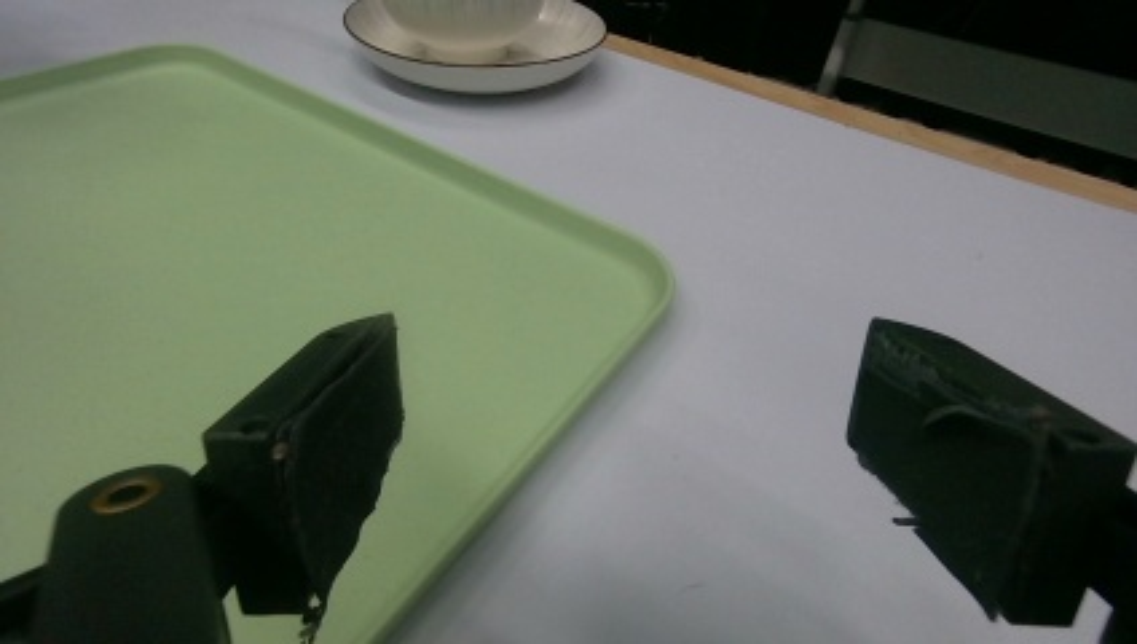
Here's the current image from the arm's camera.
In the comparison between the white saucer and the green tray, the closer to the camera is the green tray.
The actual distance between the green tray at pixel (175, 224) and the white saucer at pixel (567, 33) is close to 0.285 metres.
